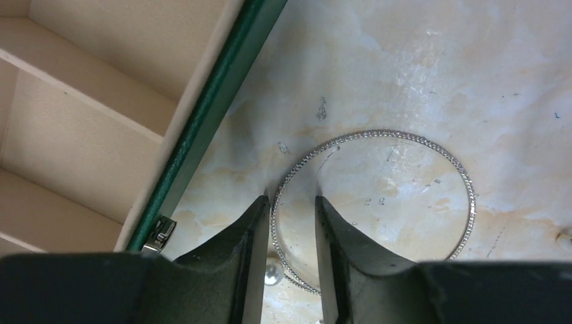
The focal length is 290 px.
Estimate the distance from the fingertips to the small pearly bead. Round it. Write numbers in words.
Six centimetres.
